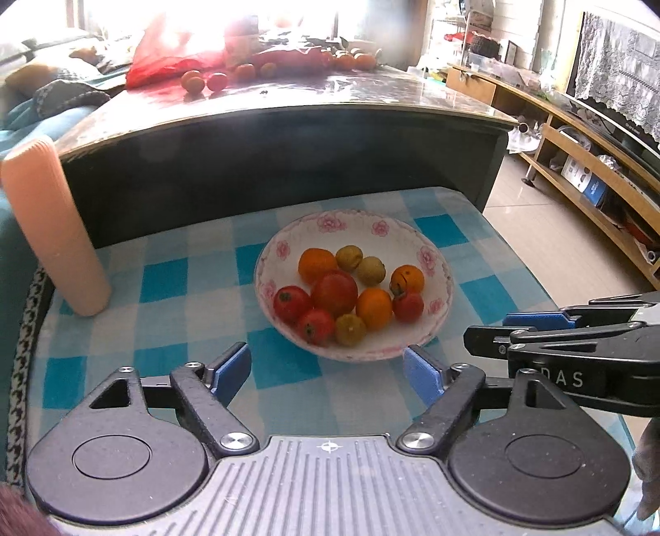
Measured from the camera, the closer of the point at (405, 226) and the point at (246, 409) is the point at (246, 409).
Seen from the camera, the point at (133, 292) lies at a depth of twenty-eight centimetres.
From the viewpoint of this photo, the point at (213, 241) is thirty-four centimetres away.
